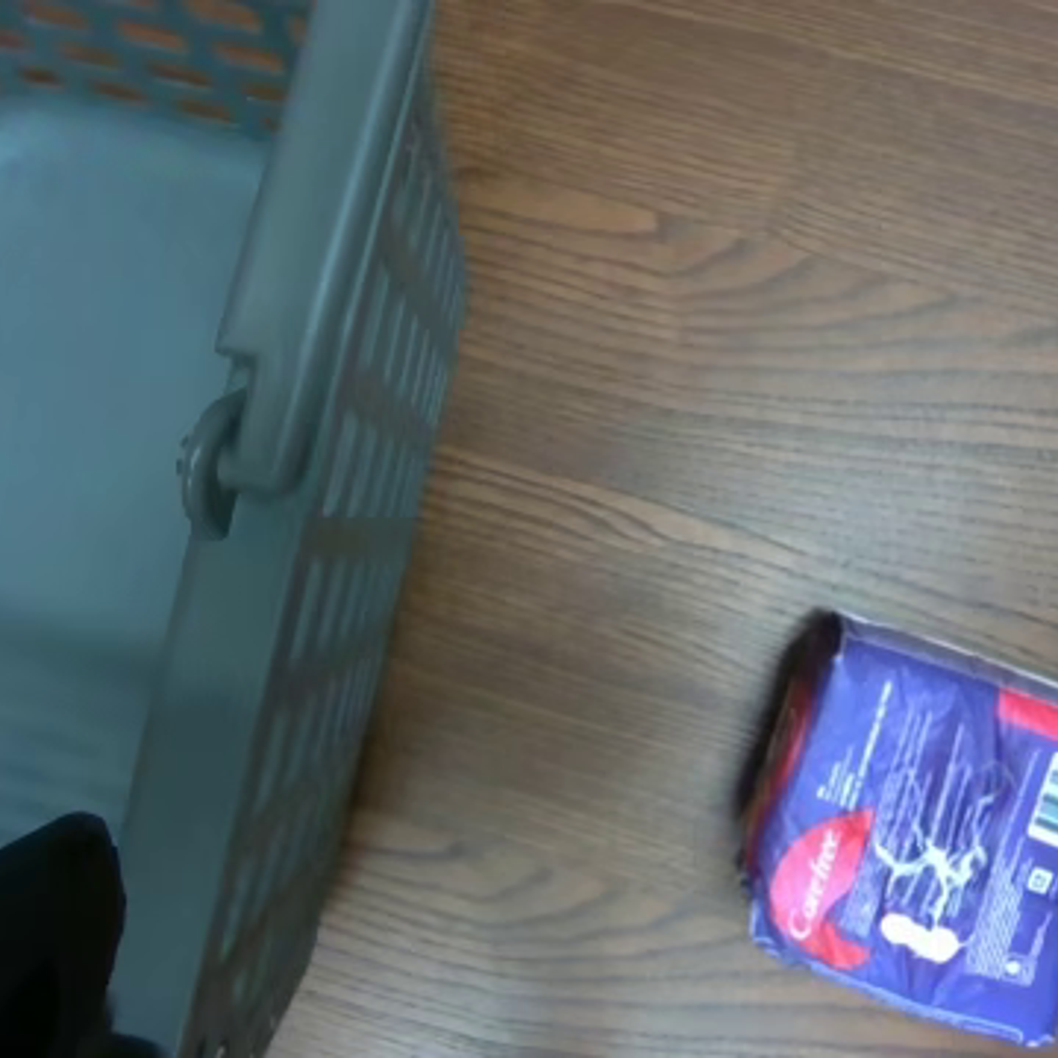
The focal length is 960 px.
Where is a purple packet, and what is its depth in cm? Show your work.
Location: (936, 839)
Edge pixels: (870, 993), (977, 657)
Apparent size = sqrt((977 - 870)^2 + (993 - 657)^2) = 353 px
Actual size: about 13.1 cm
Distance = focal length * actual size / apparent size = 960 * 13.1 / 353 = 35.6 cm
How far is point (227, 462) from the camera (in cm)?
13.4
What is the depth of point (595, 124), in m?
0.421
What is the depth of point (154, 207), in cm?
41.8
